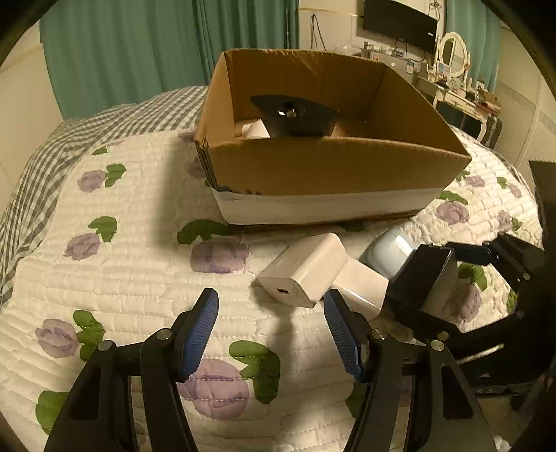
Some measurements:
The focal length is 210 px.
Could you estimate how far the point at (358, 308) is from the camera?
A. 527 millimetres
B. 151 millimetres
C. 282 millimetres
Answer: B. 151 millimetres
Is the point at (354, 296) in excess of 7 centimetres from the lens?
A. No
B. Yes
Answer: B. Yes
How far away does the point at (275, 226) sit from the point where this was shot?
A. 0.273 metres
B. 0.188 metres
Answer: B. 0.188 metres
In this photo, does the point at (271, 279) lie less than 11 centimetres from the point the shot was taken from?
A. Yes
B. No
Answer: B. No
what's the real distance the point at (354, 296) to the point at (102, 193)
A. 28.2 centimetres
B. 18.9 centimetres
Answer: A. 28.2 centimetres
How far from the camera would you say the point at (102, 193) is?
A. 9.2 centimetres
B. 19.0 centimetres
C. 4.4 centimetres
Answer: B. 19.0 centimetres
